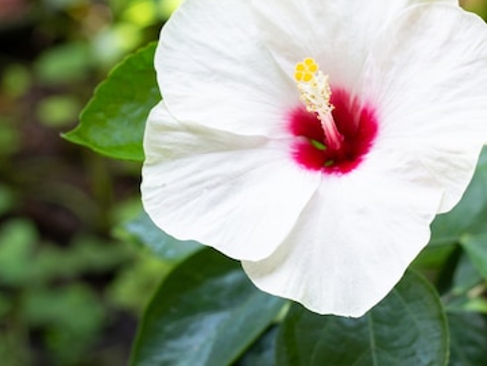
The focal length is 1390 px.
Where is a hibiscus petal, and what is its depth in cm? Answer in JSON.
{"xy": [441, 91], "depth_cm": 40.1}
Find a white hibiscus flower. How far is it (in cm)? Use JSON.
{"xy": [323, 118], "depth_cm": 41.7}
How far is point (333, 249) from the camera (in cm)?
38.9
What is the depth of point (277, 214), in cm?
39.5
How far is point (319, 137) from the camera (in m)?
0.43
